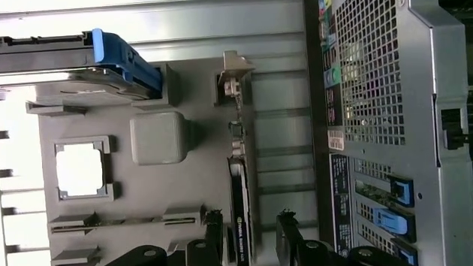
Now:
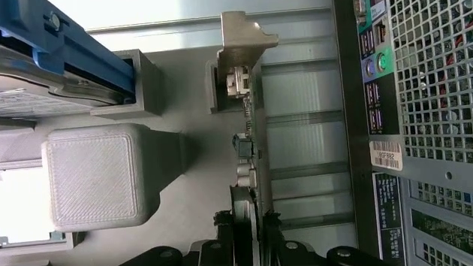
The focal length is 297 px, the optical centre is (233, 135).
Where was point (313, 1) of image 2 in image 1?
[291, 26]
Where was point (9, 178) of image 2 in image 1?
[69, 150]
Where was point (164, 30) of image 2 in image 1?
[178, 44]
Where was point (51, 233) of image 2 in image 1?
[98, 189]
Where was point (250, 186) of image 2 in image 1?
[240, 155]
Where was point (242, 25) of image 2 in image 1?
[235, 58]
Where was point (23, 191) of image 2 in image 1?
[79, 159]
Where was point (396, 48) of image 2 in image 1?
[341, 66]
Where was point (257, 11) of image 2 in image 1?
[250, 32]
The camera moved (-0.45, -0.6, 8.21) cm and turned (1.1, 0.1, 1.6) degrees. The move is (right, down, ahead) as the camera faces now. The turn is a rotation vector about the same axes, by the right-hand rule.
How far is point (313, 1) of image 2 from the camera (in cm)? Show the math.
In image 1: (291, 26)
Lens distortion: small
Without the rotation = (291, 26) rotated by (-1.1, -0.1, -1.6) degrees = (287, 31)
Disparity in y = 31 − 1 = 30 px
Pixels from centre = 31 − 135 = -104 px
Depth = (focal length × move down − pixels from centre × move ahead) ÷ disparity = (297 × (-0.6) − (-104) × 8.21) ÷ 30 = (-178.2 − (-853.84)) ÷ 30 = 675.64 ÷ 30 = 22.5 cm
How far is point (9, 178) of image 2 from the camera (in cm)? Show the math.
In image 1: (69, 150)
Lens distortion: small
Without the rotation = (69, 150) rotated by (-1.1, -0.1, -1.6) degrees = (69, 160)
Disparity in x = 69 − 9 = 60 px
Pixels from centre = 69 − 233 = -164 px
Depth = (focal length × move right − pixels from centre × move ahead) ÷ disparity = (297 × (-0.45) − (-164) × 8.21) ÷ 60 = (-133.65 − (-1346.44)) ÷ 60 = 1212.79 ÷ 60 = 20.2 cm
